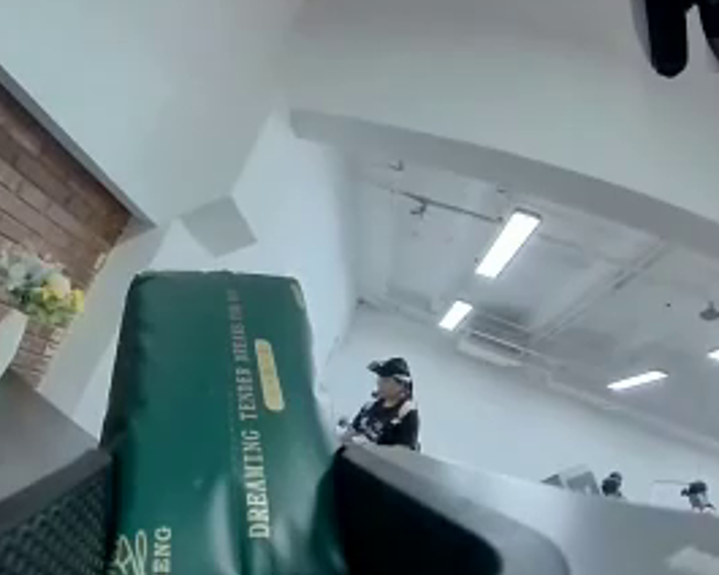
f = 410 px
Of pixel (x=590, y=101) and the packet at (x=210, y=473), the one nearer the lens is the packet at (x=210, y=473).
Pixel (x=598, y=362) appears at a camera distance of 19.5 ft.
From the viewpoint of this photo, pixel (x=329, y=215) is 11.4 ft away.
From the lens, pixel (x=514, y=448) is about 18.4 ft away.
